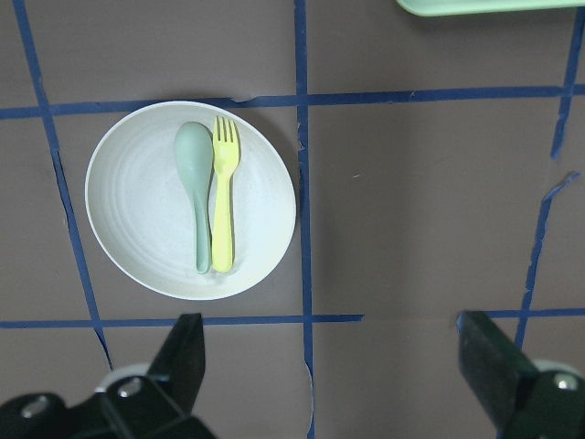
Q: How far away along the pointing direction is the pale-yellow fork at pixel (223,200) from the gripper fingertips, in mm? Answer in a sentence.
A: The pale-yellow fork at pixel (223,200) lies ahead of the gripper tips, along the gripper axis, by 258 mm.
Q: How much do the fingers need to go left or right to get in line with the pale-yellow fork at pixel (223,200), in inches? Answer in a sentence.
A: The lateral shift required before the jaws line up with the pale-yellow fork at pixel (223,200) is 3.6 in to the left.
